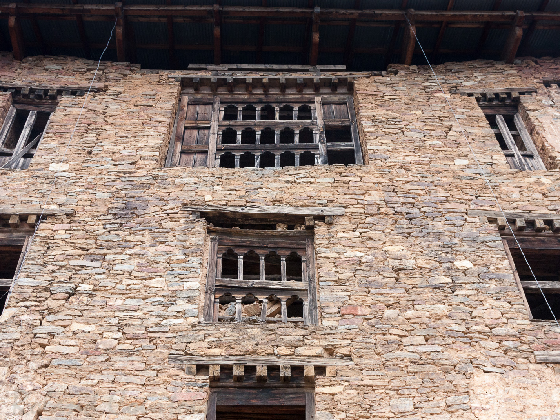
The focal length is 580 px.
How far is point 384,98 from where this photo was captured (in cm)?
989

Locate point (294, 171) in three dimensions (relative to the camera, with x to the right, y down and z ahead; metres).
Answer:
(0.21, -0.57, 8.66)

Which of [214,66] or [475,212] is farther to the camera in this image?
[214,66]

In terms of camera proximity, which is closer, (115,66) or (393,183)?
(393,183)

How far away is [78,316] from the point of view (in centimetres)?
676

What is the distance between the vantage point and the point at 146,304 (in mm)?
6895

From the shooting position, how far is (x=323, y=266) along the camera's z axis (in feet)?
24.0

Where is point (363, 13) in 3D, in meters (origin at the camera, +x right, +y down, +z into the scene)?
(1.51, -3.54, 10.38)

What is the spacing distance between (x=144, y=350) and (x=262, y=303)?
150 cm

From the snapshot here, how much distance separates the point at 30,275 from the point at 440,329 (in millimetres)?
4988

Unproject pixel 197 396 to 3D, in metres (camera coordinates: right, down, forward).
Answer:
(-0.86, 1.96, 6.08)

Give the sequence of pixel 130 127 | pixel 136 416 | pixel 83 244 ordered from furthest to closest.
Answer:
pixel 130 127 → pixel 83 244 → pixel 136 416

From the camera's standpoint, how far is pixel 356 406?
600 cm

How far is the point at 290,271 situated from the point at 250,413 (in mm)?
2194

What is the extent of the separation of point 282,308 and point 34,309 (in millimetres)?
2926

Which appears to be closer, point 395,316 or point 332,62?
point 395,316

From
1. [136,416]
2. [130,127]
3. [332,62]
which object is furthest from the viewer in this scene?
[332,62]

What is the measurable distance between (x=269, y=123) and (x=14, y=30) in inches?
190

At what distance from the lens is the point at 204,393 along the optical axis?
6.11 metres

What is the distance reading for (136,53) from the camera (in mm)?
11021

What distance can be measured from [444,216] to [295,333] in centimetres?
282

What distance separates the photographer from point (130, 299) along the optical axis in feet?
22.8

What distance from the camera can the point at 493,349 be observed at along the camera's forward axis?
21.5ft
